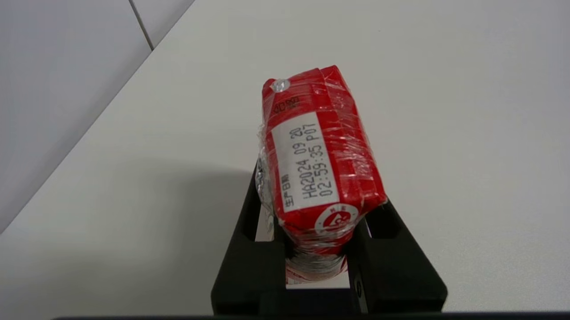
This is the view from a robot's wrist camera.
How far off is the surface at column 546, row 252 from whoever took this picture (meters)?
0.154 meters
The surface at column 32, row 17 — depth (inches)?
6.3 inches
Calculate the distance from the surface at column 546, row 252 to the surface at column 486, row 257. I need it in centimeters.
3.3 centimeters
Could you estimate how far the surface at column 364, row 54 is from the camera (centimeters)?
24.8 centimeters
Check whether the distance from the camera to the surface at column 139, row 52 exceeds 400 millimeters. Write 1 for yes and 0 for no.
0
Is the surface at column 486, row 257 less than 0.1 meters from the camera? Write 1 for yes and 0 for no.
0
